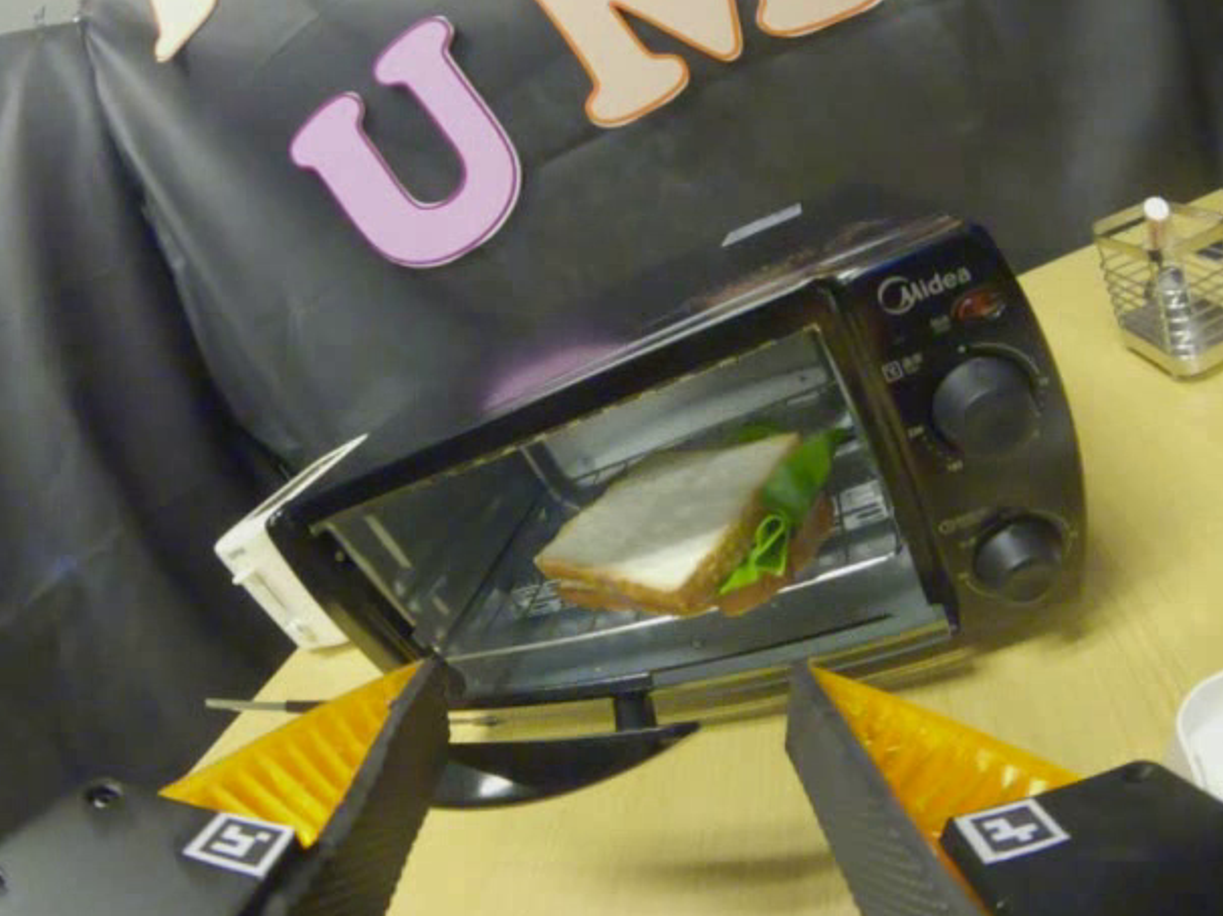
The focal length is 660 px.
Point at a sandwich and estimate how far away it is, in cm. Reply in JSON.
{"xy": [703, 527], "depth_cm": 26.7}
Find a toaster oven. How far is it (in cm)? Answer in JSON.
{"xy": [846, 329], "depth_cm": 18.9}
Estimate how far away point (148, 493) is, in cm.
73.4
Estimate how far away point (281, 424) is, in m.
0.95
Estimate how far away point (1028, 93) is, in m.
0.51
